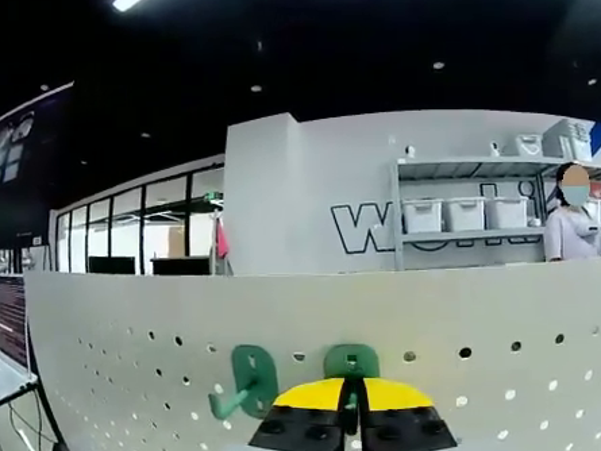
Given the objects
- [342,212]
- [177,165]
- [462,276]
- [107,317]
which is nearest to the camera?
[462,276]

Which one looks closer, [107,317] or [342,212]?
[107,317]

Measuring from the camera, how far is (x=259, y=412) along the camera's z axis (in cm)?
13.0

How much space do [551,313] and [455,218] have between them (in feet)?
6.612

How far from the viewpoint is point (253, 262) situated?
8.942 feet

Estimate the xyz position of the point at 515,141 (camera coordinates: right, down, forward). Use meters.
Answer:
(1.778, -0.768, 1.851)

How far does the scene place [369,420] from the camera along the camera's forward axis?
2.91 inches

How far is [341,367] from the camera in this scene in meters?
0.116

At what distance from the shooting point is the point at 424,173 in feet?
7.188

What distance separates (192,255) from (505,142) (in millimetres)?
3832

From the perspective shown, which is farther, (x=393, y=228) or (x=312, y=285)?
(x=393, y=228)

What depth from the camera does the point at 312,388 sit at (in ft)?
0.306

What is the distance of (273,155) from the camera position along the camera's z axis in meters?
2.797

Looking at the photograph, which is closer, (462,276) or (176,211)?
(462,276)

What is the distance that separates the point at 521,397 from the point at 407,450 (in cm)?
8.6

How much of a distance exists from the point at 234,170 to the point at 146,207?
7.552ft

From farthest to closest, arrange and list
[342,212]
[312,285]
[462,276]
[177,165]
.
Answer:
[177,165] → [342,212] → [312,285] → [462,276]

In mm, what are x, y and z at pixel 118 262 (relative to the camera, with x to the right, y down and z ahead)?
(-1994, 353, 2620)

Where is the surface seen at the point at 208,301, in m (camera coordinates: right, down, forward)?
(-0.050, 0.040, 0.144)

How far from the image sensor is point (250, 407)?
0.132 m

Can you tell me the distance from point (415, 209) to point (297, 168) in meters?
1.310

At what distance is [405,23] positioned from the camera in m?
1.657

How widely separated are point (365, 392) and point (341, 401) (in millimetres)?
15
